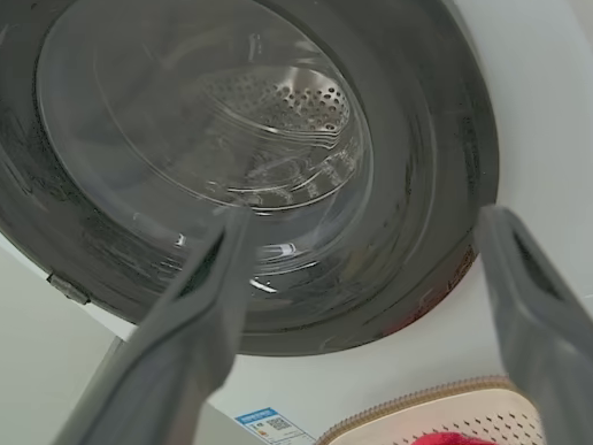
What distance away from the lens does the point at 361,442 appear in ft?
2.104

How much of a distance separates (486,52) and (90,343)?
135.9 centimetres

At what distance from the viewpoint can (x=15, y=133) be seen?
531 mm

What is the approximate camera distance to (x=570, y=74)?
1.293 ft

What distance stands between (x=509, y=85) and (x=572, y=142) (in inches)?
2.89

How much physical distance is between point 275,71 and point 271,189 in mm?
138

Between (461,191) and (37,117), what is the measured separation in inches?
14.95

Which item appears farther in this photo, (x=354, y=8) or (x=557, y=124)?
(x=557, y=124)

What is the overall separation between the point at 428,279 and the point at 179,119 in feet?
0.901

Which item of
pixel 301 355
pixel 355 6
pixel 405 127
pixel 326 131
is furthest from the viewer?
pixel 301 355

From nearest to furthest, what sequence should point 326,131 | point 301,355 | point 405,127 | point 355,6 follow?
point 355,6 < point 405,127 < point 326,131 < point 301,355

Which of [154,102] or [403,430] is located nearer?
[154,102]

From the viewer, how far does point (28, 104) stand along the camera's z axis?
1.693ft

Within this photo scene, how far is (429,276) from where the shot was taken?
1.600 ft

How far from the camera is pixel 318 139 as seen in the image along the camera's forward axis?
0.535 metres

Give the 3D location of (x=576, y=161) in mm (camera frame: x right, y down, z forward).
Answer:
(227, -50, 439)

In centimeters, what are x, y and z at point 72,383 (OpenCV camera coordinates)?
(-52.6, 37.8, 142.3)

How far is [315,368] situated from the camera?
0.686 m

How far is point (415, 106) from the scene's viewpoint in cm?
39.5

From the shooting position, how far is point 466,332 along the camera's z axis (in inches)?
23.45

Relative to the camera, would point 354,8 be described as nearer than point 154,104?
Yes

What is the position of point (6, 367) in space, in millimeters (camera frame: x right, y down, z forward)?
(-639, 318, 1338)

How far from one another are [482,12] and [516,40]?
3.4cm
